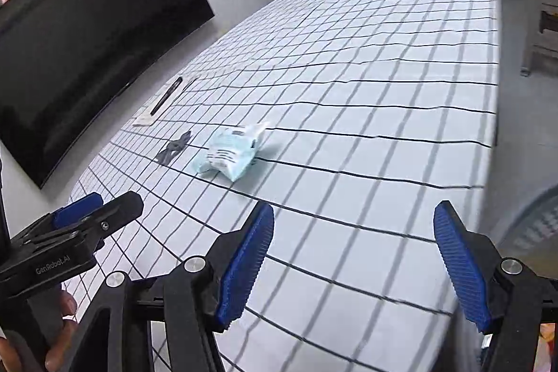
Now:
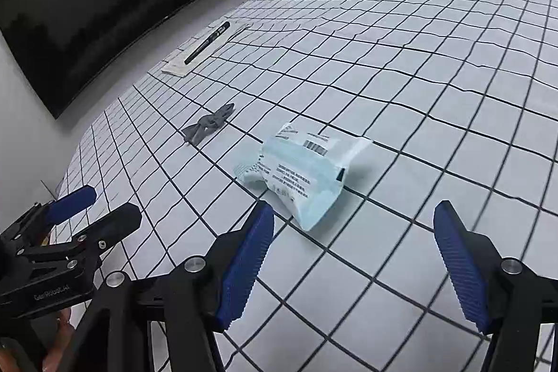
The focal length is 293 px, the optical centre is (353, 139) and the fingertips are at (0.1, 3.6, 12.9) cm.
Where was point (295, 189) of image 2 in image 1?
[227, 159]
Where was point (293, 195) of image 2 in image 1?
[226, 163]
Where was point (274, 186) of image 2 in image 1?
[216, 163]
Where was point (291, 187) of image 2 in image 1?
[225, 159]
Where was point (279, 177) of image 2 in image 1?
[219, 156]
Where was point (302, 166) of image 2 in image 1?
[231, 146]
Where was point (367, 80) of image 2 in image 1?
[281, 93]
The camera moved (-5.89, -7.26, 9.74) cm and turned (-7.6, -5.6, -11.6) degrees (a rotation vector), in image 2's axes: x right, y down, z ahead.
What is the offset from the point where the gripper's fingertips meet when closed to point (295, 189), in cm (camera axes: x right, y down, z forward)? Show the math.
Match in image 1: (227, 159)
Lens distortion: small
Corrected for the turn = (227, 159) rotated by (7.6, 5.6, 11.6) degrees = (261, 98)
Parallax in y = 98 - 189 = -91 px
Pixels from centre = 98 - 139 = -41 px
Depth = (focal length × move down - pixels from centre × move ahead) / parallax = (293 × (-7.26) - (-41) × 9.74) / (-91) = (-2127.18 - (-399.34)) / (-91) = -1727.84 / (-91) = 19.0 cm
Right of the camera ≈ -3.9 cm
Down from the camera ≈ 3.3 cm
Offset = (right, down, depth) - fingertips = (-3.9, 3.3, 19.0) - (0.1, 3.6, 12.9) = (-4.0, -0.3, 6.1) cm
Between the fingers? no
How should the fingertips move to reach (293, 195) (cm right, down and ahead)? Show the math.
Match in image 1: (226, 163)
Lens distortion: small
Corrected for the turn = (226, 163) rotated by (7.6, 5.6, 11.6) degrees = (260, 102)
Parallax in y = 102 - 195 = -93 px
Pixels from centre = 102 - 139 = -37 px
Depth = (focal length × move down - pixels from centre × move ahead) / parallax = (293 × (-7.26) - (-37) × 9.74) / (-93) = (-2127.18 - (-360.38)) / (-93) = -1766.8 / (-93) = 19.0 cm
Right of the camera = (x - centre x) × depth / focal length = (293 - 353) × 19.0 / 293 = -3.9 cm
Down from the camera = (y - centre y) × depth / focal length = (195 - 139) × 19.0 / 293 = 3.6 cm
Offset = (right, down, depth) - fingertips = (-3.9, 3.6, 19.0) - (0.1, 3.6, 12.9) = (-4.0, 0.0, 6.1) cm
Between the fingers? no
